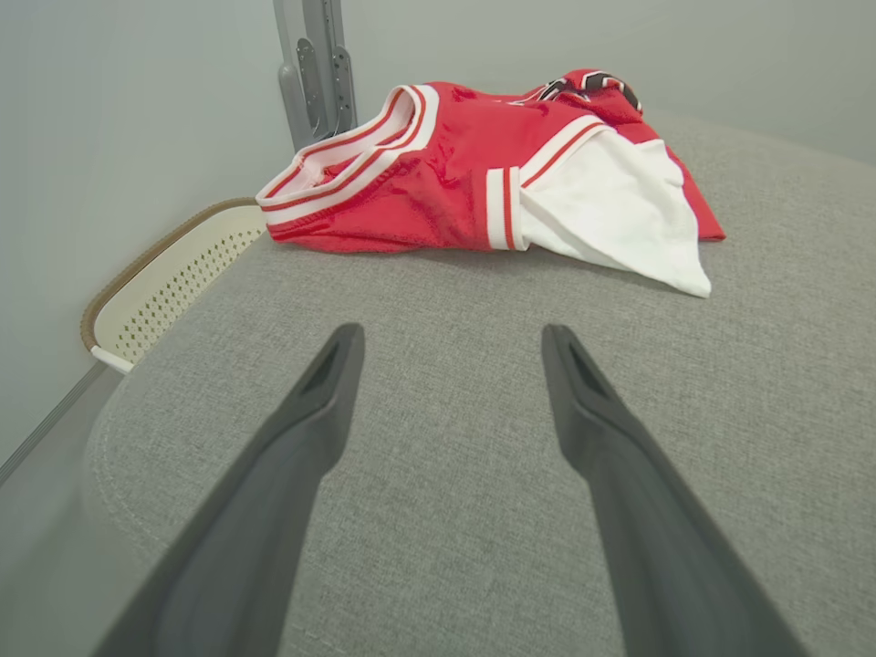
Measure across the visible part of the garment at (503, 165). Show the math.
Actual size ≈ 25.7 cm
Opposite edges: (317, 143), (696, 189)
Size in the image = sqrt((696 - 317)^2 + (189 - 143)^2) = 382 px
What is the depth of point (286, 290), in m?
0.256
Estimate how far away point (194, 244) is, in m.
0.613
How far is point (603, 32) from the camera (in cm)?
64.9
